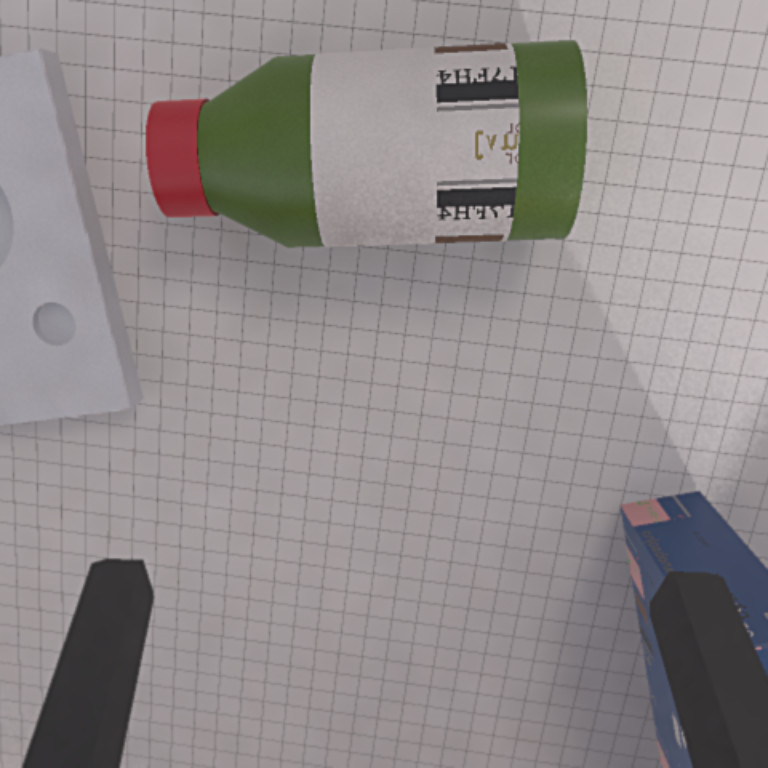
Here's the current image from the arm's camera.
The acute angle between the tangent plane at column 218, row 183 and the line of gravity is 55 degrees.
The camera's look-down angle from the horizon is 73 degrees.
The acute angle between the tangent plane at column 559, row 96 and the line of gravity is 66 degrees.
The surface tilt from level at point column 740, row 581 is 90 degrees.
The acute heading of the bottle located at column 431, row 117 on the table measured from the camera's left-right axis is 1 degree.
